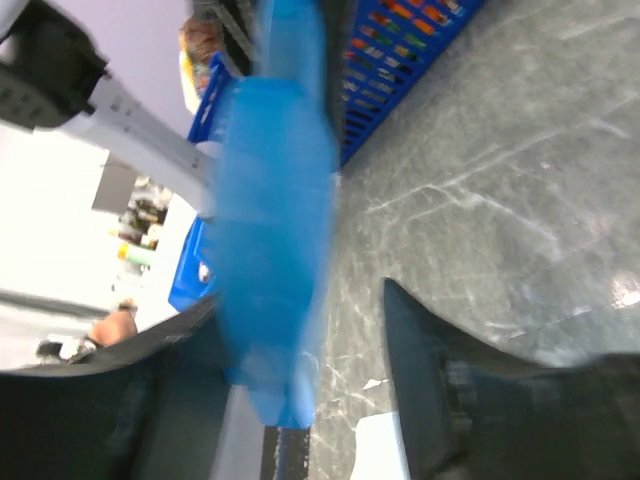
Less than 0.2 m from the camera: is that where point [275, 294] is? yes
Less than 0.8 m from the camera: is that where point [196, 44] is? yes
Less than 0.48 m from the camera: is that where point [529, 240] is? yes
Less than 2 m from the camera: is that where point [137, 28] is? yes
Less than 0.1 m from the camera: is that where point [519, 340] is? no
